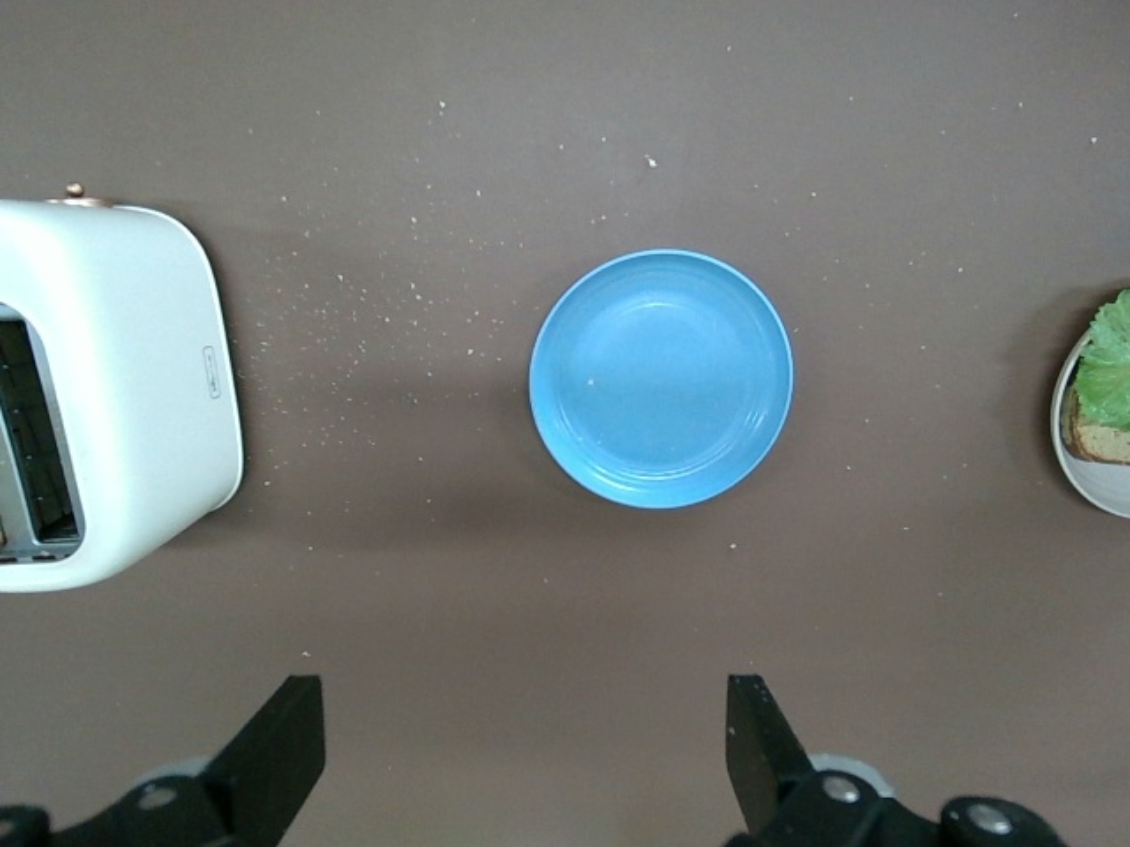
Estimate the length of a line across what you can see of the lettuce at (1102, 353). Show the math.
Physical size: about 8.8 cm
Edge pixels: (1102, 307), (1102, 424)
Apparent size = 424 - 307 = 117 px
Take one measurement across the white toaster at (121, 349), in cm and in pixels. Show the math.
Physical size: about 23.0 cm
Edge pixels: (121, 207), (121, 569)
Apparent size = 569 - 207 = 362 px
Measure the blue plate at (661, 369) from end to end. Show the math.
Physical size: about 19.7 cm
Edge pixels: (530, 378), (791, 378)
Apparent size = 791 - 530 = 261 px
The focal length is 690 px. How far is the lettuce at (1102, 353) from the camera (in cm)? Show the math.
Depth = focal length * physical size / apparent size = 690 * 8.8 / 117 = 51.9 cm
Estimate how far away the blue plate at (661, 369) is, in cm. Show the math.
Depth = focal length * physical size / apparent size = 690 * 19.7 / 261 = 52.1 cm
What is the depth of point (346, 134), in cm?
48.8
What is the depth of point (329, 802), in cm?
63.6
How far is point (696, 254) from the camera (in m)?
0.491
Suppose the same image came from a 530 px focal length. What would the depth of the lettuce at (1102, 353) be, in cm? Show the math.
Depth = focal length * physical size / apparent size = 530 * 8.8 / 117 = 39.9 cm
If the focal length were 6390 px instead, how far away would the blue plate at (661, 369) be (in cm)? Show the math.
Depth = focal length * physical size / apparent size = 6390 * 19.7 / 261 = 482.3 cm
